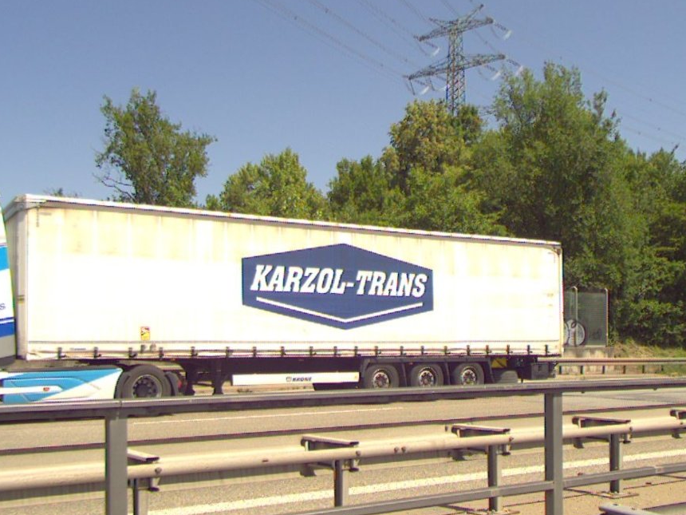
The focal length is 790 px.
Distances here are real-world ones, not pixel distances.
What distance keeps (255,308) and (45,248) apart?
170 inches

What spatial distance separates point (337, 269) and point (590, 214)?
24.1 meters

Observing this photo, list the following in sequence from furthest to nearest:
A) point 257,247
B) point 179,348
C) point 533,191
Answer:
point 533,191 → point 257,247 → point 179,348

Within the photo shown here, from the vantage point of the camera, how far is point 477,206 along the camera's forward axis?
36808 millimetres

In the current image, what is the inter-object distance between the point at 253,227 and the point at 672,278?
34.0m

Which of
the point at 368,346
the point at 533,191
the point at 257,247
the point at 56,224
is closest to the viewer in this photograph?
the point at 56,224

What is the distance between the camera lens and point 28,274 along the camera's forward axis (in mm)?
13933

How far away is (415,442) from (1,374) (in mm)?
10236

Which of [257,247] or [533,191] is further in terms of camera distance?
[533,191]

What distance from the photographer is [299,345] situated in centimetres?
1675

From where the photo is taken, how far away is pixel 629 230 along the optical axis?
37392 mm

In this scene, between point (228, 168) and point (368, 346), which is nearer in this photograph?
point (368, 346)

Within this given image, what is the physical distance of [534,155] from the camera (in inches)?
1482

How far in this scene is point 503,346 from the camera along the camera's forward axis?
20.0 metres

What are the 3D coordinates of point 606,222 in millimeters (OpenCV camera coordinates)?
(12016, -1499, 36347)

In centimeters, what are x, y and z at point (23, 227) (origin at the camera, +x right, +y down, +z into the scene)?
(-572, -50, 1397)

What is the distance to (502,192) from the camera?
40037mm

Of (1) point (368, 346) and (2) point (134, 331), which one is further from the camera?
(1) point (368, 346)

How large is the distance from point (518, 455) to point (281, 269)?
8.97 m

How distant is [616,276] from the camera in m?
42.3

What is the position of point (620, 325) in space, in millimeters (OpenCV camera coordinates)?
(15037, 3557, 42853)

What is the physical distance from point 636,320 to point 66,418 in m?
37.4

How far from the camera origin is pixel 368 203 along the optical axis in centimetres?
4360
